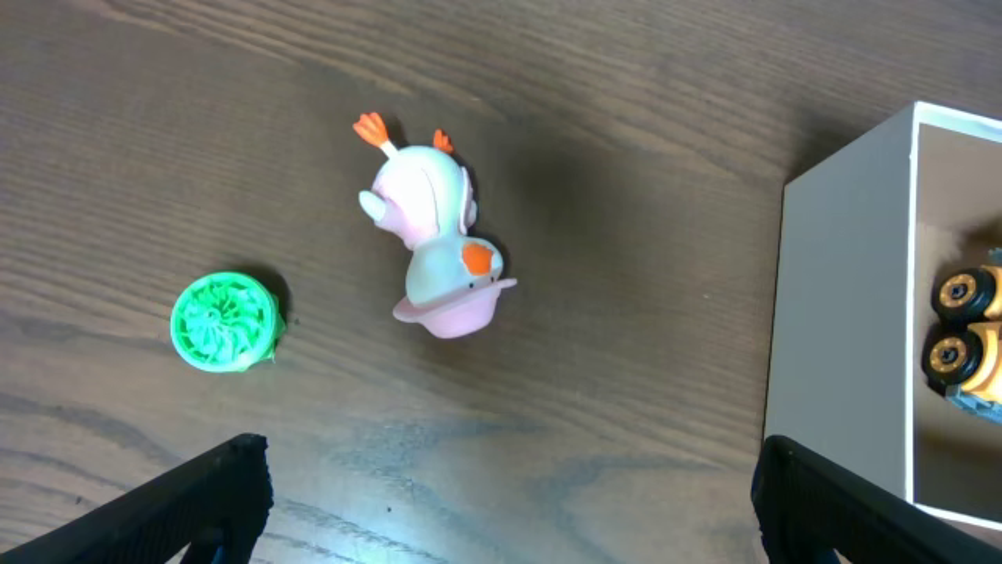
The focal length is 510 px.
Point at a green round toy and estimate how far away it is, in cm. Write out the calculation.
Pixel: (227, 326)
Edges: (227, 273), (227, 372)
Size in the image = 372 - 273 = 99 px
Real size ≈ 5.1 cm
Distance from the camera = focal length × real size / size in the image = 510 × 5.1 / 99 = 26.3 cm
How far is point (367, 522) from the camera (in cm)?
26.9
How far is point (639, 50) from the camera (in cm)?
35.2
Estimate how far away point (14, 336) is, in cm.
27.2
